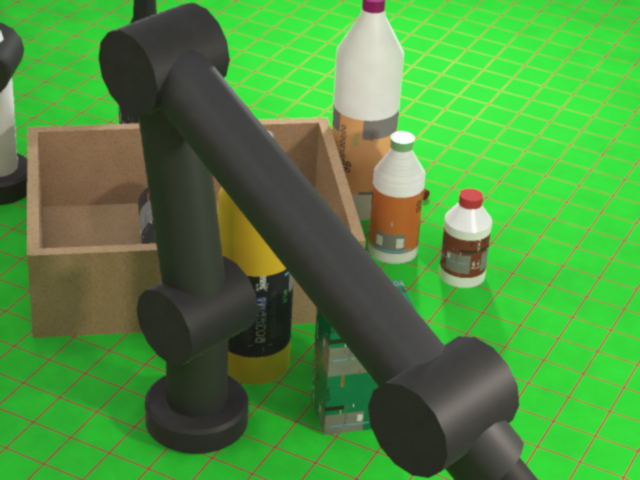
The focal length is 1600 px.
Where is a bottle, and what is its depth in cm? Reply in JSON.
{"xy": [366, 99], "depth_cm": 207.8}
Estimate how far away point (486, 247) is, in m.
2.041
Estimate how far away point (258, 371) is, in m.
1.866
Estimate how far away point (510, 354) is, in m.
1.948
